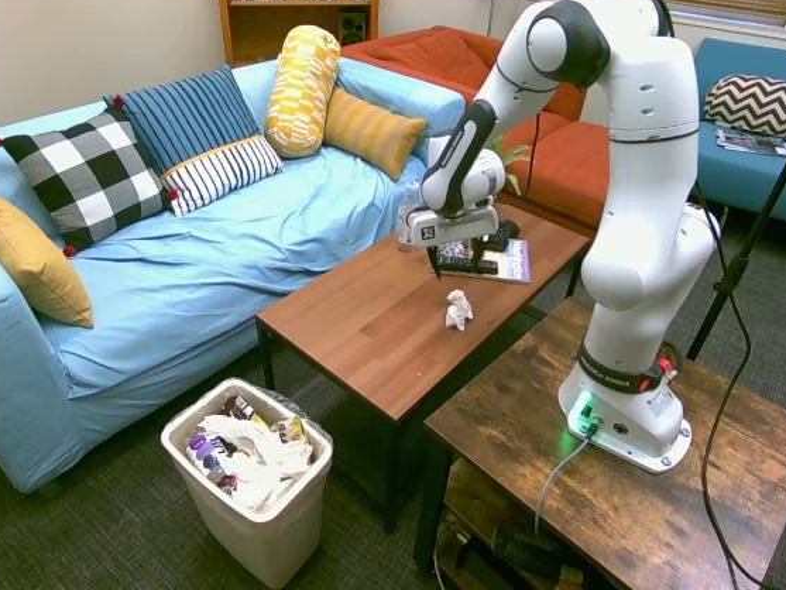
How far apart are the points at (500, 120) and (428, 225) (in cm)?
35.5
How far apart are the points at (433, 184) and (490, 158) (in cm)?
13.5
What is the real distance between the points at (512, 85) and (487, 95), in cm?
5.3
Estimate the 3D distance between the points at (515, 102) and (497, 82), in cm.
4.4
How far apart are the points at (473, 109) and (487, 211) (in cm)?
33.8
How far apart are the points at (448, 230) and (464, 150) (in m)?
0.301
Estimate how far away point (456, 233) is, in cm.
126.0
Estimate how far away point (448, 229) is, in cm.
125.2
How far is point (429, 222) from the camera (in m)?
1.237
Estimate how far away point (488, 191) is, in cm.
110.2
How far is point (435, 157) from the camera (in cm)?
116.0
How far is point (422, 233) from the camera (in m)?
1.248
